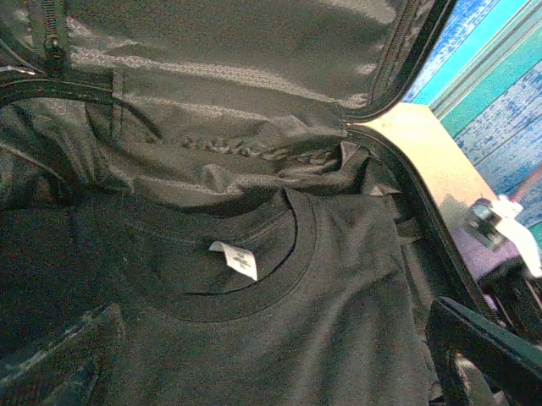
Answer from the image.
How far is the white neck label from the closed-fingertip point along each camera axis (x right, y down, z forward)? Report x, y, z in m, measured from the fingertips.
(-0.028, 0.007, 0.146)
